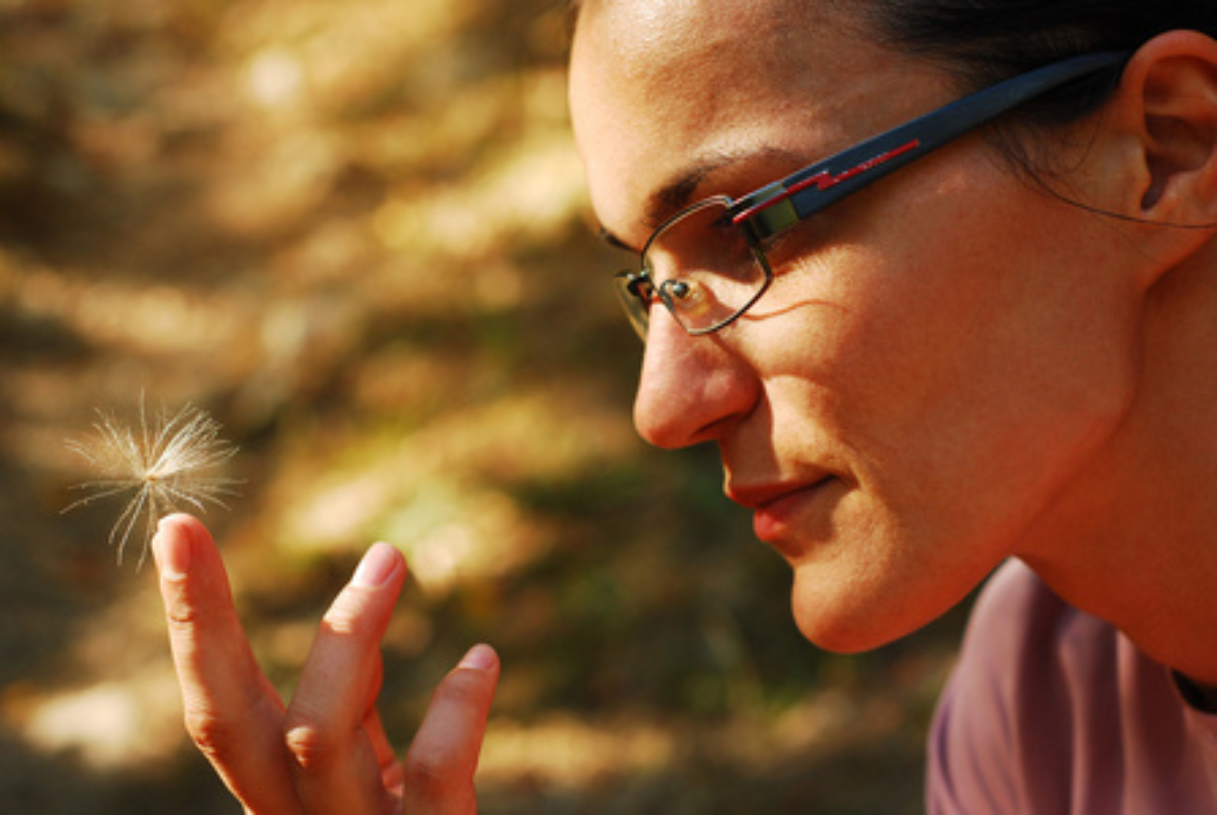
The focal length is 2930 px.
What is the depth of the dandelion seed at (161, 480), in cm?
74.6
